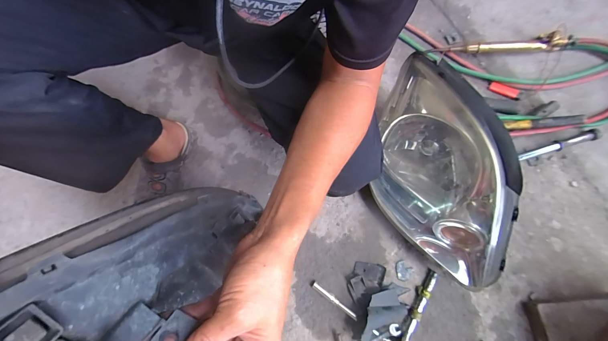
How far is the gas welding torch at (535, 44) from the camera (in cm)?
69.2
